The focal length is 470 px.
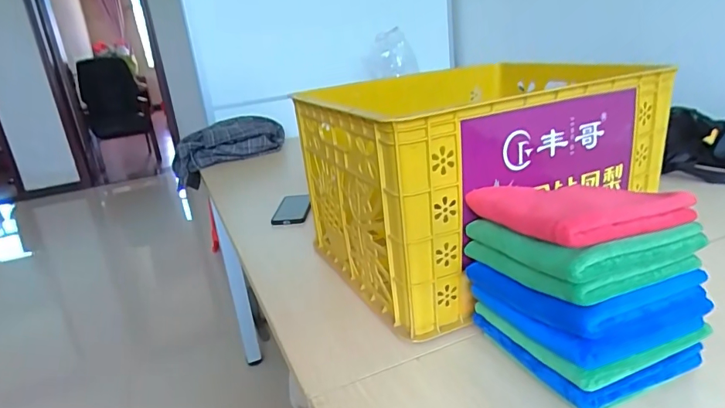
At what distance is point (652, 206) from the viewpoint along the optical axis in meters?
0.465

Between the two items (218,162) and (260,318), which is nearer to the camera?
(218,162)

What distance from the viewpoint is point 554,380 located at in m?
0.473

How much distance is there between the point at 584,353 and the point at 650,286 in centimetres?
9.9

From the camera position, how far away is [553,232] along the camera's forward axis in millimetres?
434

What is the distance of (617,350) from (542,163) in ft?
0.848

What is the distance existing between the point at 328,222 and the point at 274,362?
1.444 m

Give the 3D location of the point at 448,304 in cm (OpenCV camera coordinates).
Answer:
(11.2, 13.1, 61.3)

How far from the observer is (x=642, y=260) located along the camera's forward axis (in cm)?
44.6

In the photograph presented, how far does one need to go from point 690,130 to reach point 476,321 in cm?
108.7

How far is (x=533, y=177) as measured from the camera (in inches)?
24.04

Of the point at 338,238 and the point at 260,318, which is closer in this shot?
the point at 338,238

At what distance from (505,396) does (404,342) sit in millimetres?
141

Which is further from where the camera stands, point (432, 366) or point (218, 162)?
point (218, 162)

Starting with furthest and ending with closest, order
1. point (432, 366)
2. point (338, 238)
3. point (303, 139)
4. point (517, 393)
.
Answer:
1. point (303, 139)
2. point (338, 238)
3. point (432, 366)
4. point (517, 393)

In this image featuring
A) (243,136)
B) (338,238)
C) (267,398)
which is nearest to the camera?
(338,238)

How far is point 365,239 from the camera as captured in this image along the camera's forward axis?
0.653 m

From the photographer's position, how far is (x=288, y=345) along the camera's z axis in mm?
629

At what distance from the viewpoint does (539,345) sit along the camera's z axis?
481 mm

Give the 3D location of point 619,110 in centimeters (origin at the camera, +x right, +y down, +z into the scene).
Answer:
(35.9, -13.1, 66.1)

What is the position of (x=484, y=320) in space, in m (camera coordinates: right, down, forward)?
(0.148, 0.141, 0.575)

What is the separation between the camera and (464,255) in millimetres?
582

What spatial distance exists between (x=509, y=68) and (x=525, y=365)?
0.715 m
